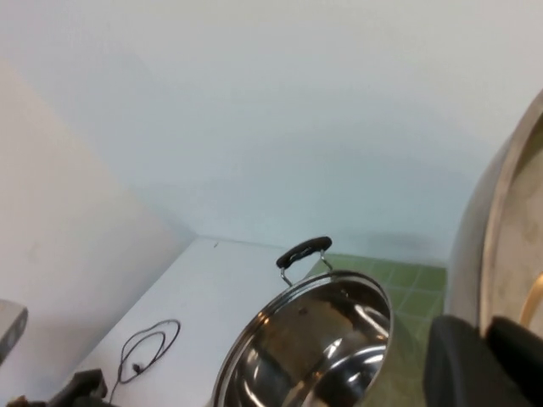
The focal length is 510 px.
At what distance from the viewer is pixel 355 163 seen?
0.649m

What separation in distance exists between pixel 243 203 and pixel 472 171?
21.35 inches

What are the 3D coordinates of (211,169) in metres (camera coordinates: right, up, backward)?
(-0.111, 0.087, -0.975)

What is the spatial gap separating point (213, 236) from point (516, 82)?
941 millimetres

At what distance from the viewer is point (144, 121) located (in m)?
1.011

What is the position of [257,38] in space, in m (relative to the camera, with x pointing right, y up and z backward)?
(-0.014, 0.205, -0.601)

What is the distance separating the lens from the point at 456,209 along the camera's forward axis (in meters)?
0.581

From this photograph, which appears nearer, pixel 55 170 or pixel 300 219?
pixel 300 219

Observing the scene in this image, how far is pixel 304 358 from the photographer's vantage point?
2.132 ft

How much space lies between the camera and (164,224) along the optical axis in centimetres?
147.9

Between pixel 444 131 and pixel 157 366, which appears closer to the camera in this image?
pixel 444 131

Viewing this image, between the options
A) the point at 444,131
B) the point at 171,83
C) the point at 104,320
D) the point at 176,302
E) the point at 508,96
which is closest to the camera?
the point at 508,96

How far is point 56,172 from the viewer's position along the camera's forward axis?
1.323 m

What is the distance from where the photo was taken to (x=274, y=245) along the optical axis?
1.060 meters

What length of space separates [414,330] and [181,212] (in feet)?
2.587

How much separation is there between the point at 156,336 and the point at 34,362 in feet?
1.375

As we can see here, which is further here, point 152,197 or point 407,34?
point 152,197

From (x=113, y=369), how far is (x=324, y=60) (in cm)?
87.5

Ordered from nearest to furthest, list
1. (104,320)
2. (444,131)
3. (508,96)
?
(508,96) < (444,131) < (104,320)

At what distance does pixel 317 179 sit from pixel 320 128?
4.42 inches

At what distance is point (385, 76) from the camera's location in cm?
51.0

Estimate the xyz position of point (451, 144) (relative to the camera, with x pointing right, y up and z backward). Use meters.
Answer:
(0.179, 0.070, -0.511)

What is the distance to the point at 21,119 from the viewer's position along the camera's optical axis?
126.6cm
